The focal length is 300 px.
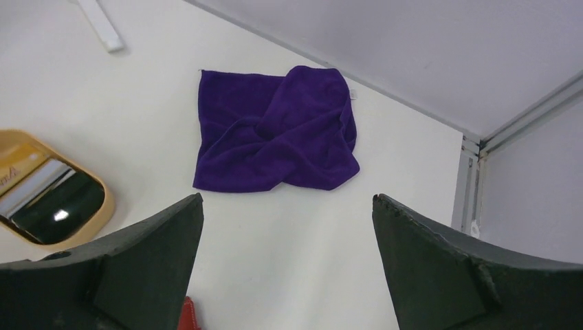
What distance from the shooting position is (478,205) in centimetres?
56.8

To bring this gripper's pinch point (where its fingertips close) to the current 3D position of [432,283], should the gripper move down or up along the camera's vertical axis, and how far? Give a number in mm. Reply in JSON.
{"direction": "down", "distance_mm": 18}

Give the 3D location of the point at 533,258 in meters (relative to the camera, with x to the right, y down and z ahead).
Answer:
(0.059, 0.022, 0.072)

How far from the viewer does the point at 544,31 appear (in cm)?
44.5

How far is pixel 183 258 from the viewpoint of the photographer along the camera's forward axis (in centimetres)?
12.0

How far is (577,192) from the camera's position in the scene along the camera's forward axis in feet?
1.329

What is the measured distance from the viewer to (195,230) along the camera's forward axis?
0.447 feet

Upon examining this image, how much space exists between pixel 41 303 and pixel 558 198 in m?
0.573

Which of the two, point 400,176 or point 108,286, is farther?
point 400,176

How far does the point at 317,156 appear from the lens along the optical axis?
50.0cm

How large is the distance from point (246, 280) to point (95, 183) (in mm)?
240

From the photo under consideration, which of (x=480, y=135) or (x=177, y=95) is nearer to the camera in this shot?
(x=177, y=95)

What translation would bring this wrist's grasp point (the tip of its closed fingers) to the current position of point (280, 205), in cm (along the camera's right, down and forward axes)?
(-1.3, 4.5, 31.5)

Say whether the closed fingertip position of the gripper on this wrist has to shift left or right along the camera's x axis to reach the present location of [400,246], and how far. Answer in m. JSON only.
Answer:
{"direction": "right", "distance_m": 0.043}

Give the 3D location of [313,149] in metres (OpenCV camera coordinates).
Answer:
(0.039, -0.028, 0.500)

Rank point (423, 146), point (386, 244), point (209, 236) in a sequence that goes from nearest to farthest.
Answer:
point (386, 244) → point (209, 236) → point (423, 146)

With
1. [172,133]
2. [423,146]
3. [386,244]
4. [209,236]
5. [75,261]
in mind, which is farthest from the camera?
[423,146]

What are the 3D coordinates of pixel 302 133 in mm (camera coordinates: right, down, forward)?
(22, -55, 501)

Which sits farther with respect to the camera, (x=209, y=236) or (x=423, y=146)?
(x=423, y=146)

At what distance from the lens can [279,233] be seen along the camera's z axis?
0.444m

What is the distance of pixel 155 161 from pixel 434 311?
1.480 feet

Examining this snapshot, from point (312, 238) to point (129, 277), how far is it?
38.5 centimetres

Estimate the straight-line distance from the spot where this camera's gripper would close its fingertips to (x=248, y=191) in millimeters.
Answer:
316

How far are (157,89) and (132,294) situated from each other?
50.8 centimetres

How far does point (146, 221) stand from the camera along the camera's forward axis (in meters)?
0.105

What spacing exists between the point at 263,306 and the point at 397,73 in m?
0.497

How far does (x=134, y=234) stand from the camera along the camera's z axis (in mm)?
93
